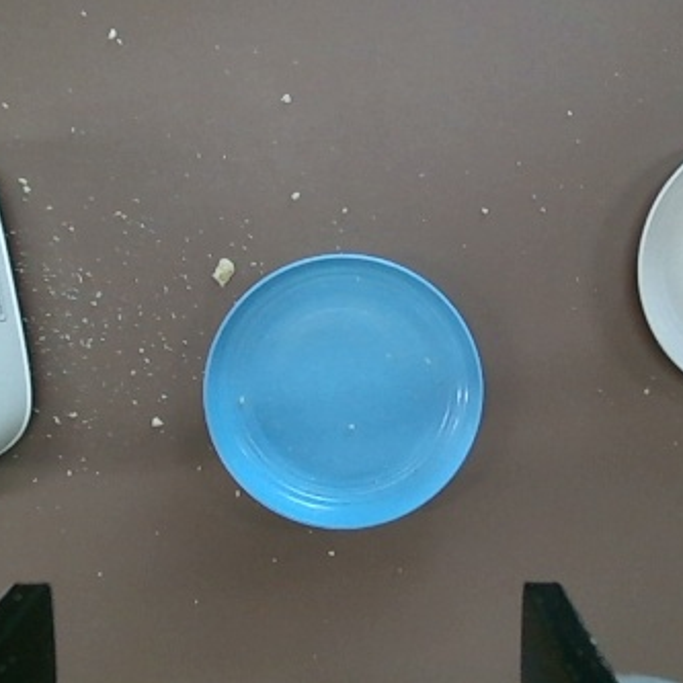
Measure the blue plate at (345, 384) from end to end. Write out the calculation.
Actual size ≈ 19.8 cm
Edges: (245, 489), (441, 293)
Apparent size = √((441 − 245)² + (489 − 293)²) = 277 px
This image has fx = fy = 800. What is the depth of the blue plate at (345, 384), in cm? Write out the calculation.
Depth = focal length × actual size ÷ apparent size = 800 × 19.8 ÷ 277 = 57.2 cm
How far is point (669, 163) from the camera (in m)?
0.571
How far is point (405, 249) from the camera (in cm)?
57.6
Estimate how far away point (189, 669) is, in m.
0.605
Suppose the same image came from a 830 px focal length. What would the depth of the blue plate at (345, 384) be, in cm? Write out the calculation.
Depth = focal length × actual size ÷ apparent size = 830 × 19.8 ÷ 277 = 59.3 cm
